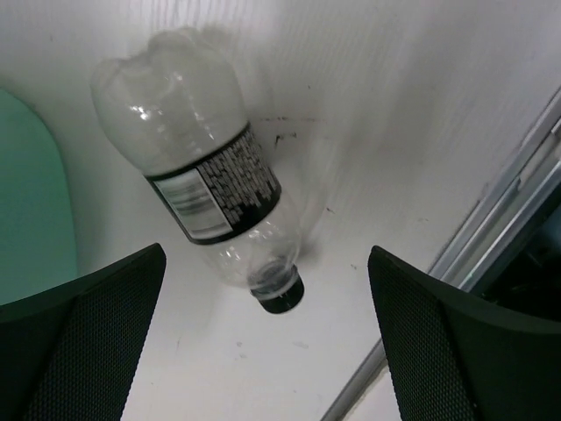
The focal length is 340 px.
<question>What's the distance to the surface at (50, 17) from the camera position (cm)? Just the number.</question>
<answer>16.6</answer>
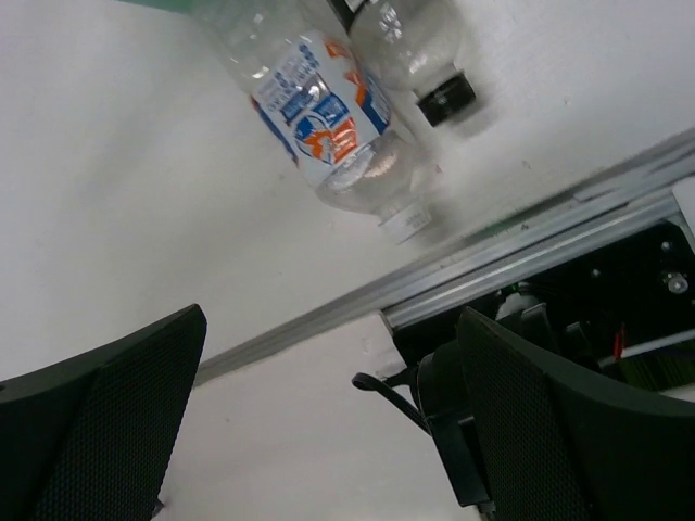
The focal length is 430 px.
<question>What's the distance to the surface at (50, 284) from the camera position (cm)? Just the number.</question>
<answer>49.1</answer>
